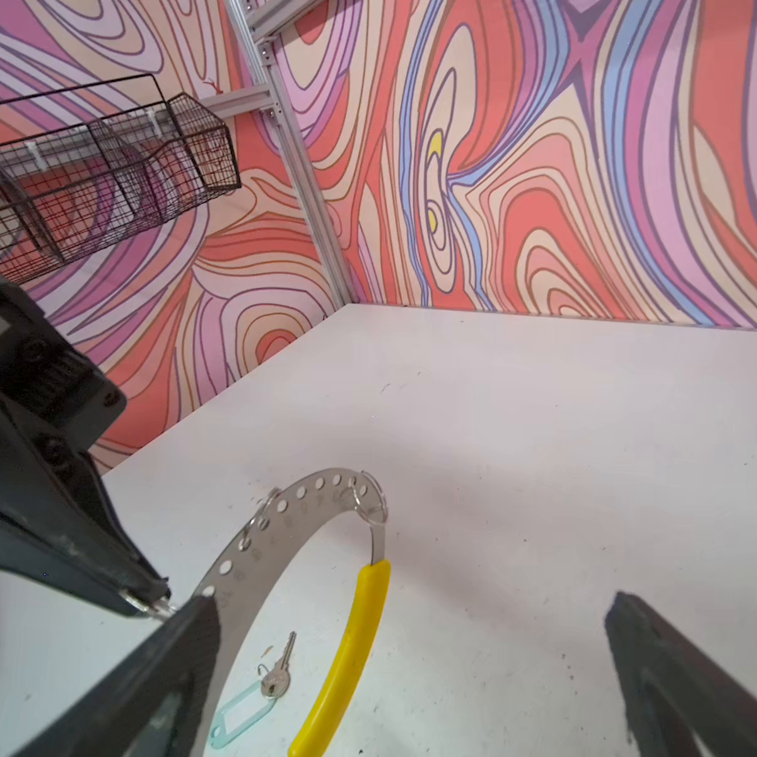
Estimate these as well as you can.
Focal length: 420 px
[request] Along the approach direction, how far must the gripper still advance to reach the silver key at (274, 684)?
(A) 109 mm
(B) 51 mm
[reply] A
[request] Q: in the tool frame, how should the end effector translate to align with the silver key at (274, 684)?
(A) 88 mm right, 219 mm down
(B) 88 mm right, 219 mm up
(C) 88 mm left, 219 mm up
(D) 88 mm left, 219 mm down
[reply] D
